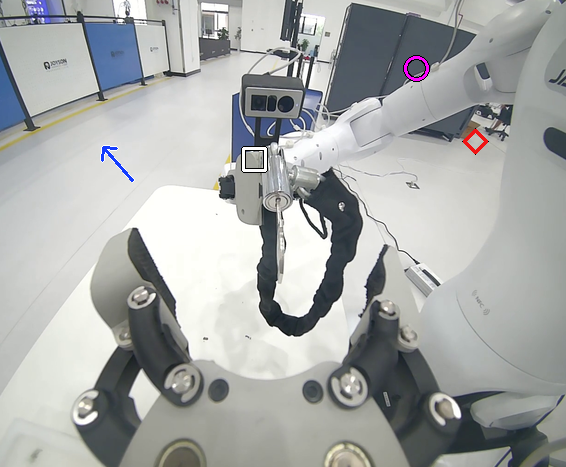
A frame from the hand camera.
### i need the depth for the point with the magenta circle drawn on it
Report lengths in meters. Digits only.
3.13

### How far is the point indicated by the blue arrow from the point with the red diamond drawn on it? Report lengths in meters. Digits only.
5.76

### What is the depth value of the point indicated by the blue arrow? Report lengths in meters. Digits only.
2.18

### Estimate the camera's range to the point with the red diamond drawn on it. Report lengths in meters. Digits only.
4.02

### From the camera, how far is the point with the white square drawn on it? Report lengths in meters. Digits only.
0.17

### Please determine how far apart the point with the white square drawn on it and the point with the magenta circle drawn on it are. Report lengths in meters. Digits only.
4.22

